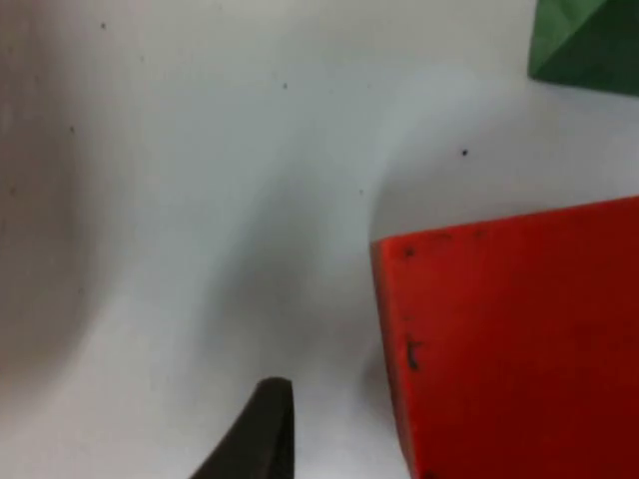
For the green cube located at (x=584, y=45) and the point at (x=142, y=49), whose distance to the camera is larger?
It's the point at (x=142, y=49).
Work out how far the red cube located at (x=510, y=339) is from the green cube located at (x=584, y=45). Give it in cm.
Best guess: 6.3 cm.
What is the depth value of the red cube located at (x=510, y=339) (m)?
I'd say 0.098 m.
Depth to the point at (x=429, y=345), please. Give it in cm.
9.9 cm, roughly.
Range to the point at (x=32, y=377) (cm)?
The point at (x=32, y=377) sits about 15.1 cm away.
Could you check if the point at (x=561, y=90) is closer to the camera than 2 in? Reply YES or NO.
NO
